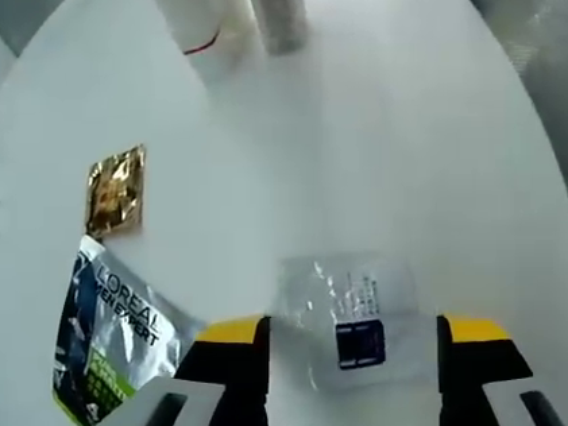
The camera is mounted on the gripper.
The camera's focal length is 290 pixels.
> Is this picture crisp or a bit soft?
A bit soft and blurry
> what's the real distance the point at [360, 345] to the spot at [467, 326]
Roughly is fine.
approx. 2 inches
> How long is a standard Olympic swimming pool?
An Olympic swimming pool is 50 metres long.
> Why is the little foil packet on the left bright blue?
It isn't blue; it's gold.
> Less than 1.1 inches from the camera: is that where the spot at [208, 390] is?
no
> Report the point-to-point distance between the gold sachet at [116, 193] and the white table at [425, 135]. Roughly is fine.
approx. 8 inches
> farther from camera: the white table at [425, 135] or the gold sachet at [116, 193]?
the gold sachet
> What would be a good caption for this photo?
A gripper reaches over a white table scattered with small packets and a L'Oréal Men Expert pouch.
